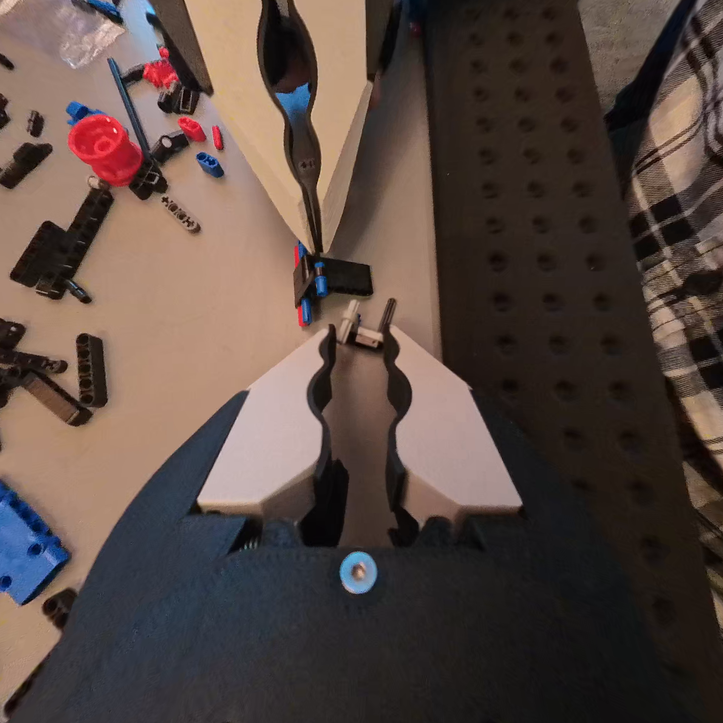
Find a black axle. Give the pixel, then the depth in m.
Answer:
(387, 312), 0.164 m

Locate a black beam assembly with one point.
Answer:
(336, 277)

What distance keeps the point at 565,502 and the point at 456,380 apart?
43 mm

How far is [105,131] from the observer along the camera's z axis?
0.588ft

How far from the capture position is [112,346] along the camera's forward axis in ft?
0.54

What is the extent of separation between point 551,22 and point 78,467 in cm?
36.8

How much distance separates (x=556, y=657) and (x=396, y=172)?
21.5 centimetres

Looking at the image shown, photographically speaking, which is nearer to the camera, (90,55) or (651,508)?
(651,508)

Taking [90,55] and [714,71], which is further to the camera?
[90,55]

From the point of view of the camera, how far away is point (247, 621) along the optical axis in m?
0.04

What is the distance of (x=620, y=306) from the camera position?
0.15 metres

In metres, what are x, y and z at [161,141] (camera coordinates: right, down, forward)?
(-0.120, -0.133, 0.183)

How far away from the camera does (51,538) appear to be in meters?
0.14

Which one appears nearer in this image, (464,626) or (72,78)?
(464,626)

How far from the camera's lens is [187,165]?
19.0cm

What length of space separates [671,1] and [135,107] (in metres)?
2.13

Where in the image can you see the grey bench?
(195, 312)

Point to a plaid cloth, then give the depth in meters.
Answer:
(681, 195), 0.148 meters

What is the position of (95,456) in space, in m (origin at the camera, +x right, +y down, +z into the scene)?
(-0.132, 0.047, 0.152)

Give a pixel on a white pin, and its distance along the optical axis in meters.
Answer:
[349,312], 0.157 meters

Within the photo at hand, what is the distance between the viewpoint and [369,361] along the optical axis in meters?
0.16

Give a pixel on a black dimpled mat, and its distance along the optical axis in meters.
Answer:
[548, 273], 0.150 meters

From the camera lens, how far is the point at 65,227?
0.18m
